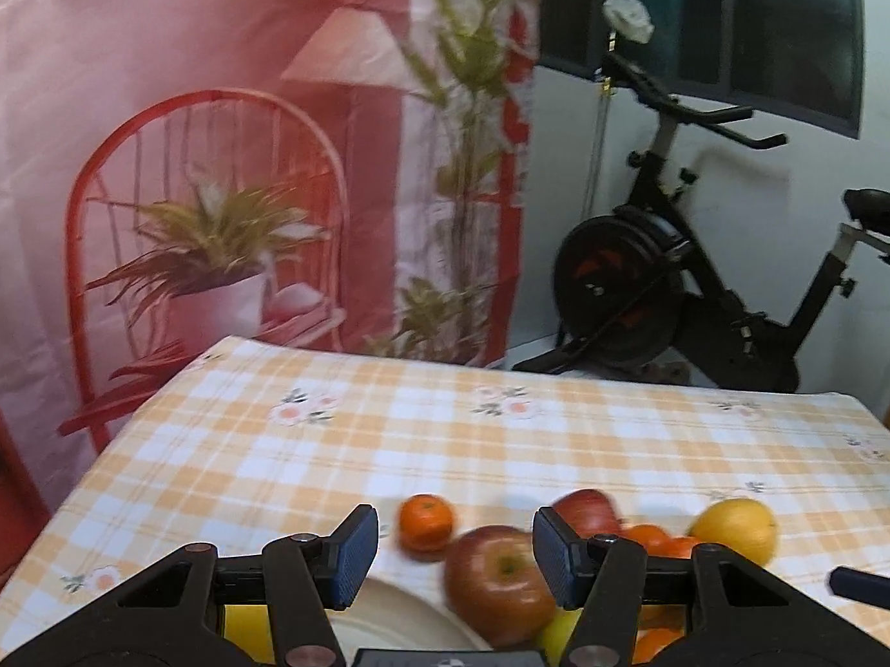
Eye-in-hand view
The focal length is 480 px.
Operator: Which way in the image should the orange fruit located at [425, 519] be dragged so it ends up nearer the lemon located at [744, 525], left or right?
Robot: Right.
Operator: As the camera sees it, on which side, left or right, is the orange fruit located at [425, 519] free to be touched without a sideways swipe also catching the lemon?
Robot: Left.
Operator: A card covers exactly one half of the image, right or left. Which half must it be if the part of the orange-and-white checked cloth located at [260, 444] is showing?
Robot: Right.
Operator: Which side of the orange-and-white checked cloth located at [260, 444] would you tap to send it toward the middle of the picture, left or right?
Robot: Left.
